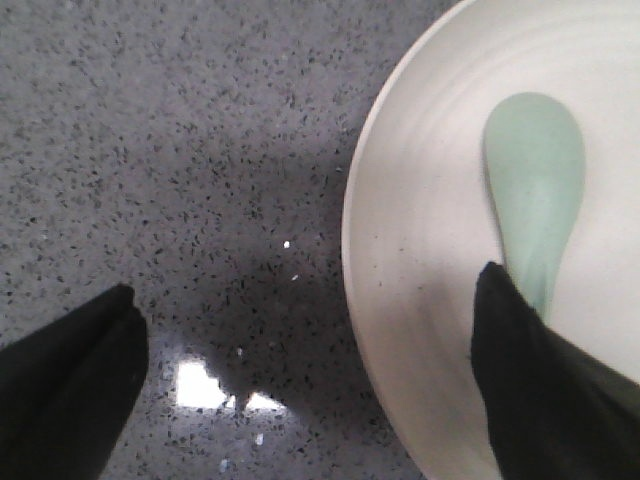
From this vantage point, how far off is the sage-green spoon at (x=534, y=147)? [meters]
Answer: The sage-green spoon at (x=534, y=147) sits about 0.185 meters away.
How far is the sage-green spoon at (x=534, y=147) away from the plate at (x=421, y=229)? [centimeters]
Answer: approx 5.2 centimeters
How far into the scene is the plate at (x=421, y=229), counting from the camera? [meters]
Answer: 0.194 meters or so.
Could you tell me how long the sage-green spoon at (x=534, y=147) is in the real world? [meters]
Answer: It measures roughly 0.077 meters.
